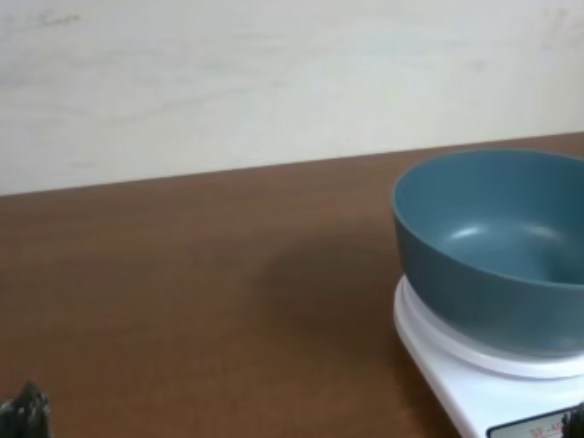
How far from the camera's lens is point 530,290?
0.828 ft

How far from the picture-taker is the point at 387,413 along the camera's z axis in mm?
316

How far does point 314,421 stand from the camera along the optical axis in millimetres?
312

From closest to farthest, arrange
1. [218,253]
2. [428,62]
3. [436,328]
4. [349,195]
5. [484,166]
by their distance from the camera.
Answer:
1. [436,328]
2. [484,166]
3. [218,253]
4. [349,195]
5. [428,62]

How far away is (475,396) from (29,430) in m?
0.257

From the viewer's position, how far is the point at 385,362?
0.353 m

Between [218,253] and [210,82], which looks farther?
[210,82]

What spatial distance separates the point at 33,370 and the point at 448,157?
309 mm

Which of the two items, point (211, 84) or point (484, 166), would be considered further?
point (211, 84)

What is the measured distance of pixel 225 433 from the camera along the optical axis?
0.307 meters

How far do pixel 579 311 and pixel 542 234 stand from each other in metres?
0.141

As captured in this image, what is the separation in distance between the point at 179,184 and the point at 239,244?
147mm

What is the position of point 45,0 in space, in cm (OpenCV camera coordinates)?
(-22.6, -20.0, 52.0)

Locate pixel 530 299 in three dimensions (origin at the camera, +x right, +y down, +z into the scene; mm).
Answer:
(113, 38, 256)

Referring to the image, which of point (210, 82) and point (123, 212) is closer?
point (123, 212)

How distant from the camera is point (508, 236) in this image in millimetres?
394

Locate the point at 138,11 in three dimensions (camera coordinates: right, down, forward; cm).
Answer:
(-14.6, -19.9, 54.2)

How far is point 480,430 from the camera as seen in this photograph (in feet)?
0.903

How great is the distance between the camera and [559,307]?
0.255 metres

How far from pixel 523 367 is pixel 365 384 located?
0.309 feet

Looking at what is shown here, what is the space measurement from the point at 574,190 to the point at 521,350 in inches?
5.58

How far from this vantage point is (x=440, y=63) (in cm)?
63.4

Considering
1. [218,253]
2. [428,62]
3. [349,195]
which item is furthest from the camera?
[428,62]
